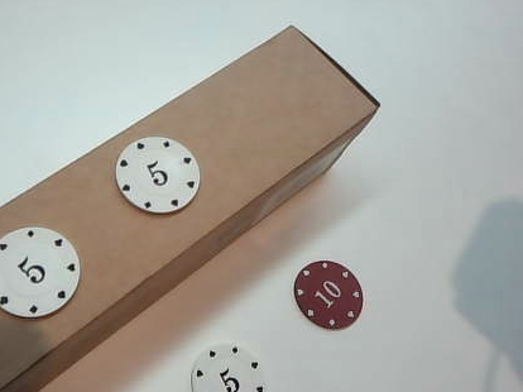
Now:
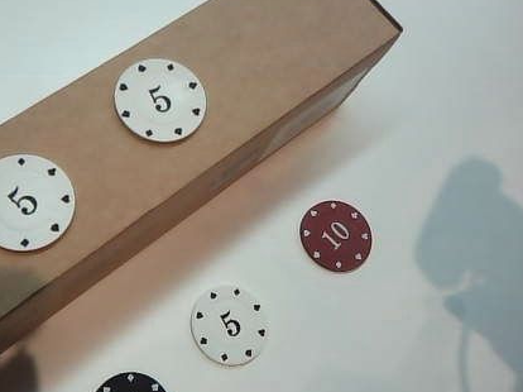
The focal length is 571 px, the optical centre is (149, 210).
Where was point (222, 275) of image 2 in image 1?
[221, 334]
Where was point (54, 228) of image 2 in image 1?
[61, 295]
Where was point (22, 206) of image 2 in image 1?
[31, 275]
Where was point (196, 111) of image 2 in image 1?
[191, 184]
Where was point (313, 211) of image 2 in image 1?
[306, 271]
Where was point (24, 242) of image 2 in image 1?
[33, 308]
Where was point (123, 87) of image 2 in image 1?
[123, 164]
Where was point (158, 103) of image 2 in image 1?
[156, 177]
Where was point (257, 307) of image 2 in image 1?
[254, 365]
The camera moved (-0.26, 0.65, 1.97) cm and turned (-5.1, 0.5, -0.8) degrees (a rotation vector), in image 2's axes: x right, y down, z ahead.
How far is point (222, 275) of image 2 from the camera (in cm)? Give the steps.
In image 1: (221, 334)
Lens distortion: small
Without the rotation = (221, 334) rotated by (5.1, -0.5, 0.8) degrees = (214, 282)
Disparity in x = 214 - 222 = -8 px, too small to triangulate
Estimated depth ≈ 29.0 cm
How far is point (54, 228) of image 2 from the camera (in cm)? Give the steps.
In image 1: (61, 295)
Lens distortion: small
Without the rotation = (61, 295) rotated by (5.1, -0.5, 0.8) degrees = (56, 242)
Disparity in y = 242 - 228 = 14 px
Pixels from centre = 242 - 210 = 32 px
Depth = (focal length · move down - pixels from centre · move ahead) / disparity = (571 · 0.65 - 32 · 1.97) / 14 = (371.15 - 63.04) / 14 = 308.11 / 14 = 22.0 cm
